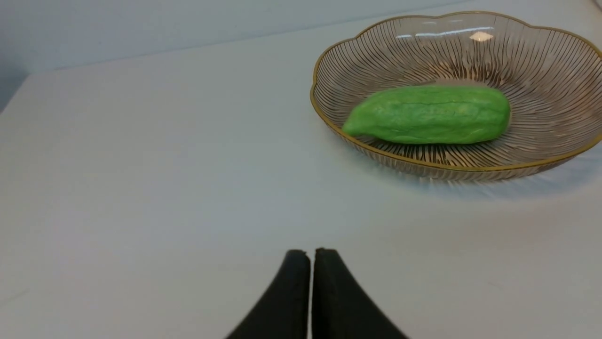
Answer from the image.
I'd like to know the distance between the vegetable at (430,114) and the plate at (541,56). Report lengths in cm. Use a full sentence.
The Euclidean distance from the vegetable at (430,114) to the plate at (541,56) measures 16.0 cm.

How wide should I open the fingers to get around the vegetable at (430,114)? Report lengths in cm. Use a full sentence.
The real width of the vegetable at (430,114) is roughly 4.7 cm.

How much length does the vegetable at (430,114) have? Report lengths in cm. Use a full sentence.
Physically, the vegetable at (430,114) is about 12.0 cm in length.

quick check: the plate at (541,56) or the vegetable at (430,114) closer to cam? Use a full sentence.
The nearer to the camera, of the plate at (541,56) and the vegetable at (430,114), is the vegetable.

